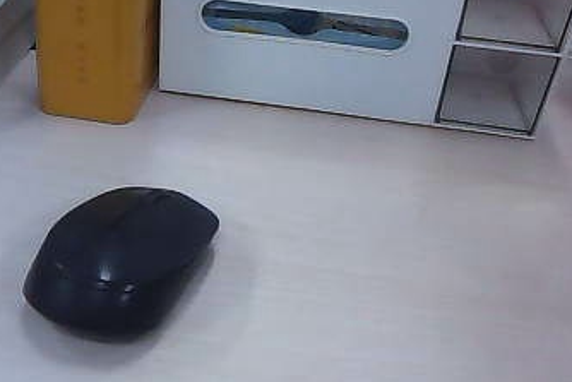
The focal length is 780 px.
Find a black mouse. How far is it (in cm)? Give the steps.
Pixel: (117, 261)
Opposite edges: (57, 223), (180, 292)
Apparent span = √((180 - 57)² + (292 - 223)²) = 141 px
Actual span ≈ 6.0 cm
Depth = focal length × actual span / apparent span = 780 × 6.0 / 141 = 33.2 cm
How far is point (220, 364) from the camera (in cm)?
30.3
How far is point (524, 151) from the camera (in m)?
0.453
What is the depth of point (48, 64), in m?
0.445
